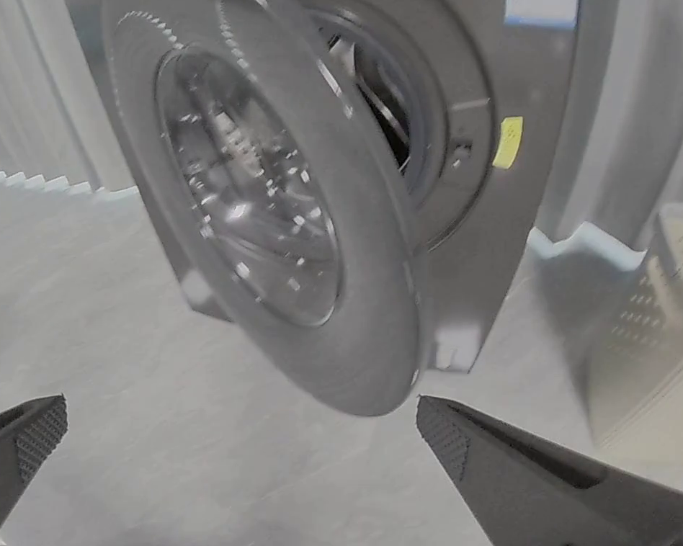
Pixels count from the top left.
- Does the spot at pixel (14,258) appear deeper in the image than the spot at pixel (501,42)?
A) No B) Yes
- B)
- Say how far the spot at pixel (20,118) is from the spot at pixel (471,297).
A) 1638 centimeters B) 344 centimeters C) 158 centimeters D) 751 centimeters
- C)
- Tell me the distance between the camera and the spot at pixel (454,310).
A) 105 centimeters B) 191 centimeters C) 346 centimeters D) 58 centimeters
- D)
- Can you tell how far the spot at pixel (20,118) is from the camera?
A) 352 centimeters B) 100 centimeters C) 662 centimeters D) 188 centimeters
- B)
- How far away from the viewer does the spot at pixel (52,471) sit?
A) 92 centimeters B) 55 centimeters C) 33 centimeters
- B)
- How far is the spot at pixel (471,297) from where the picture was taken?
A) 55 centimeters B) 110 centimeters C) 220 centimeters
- A)
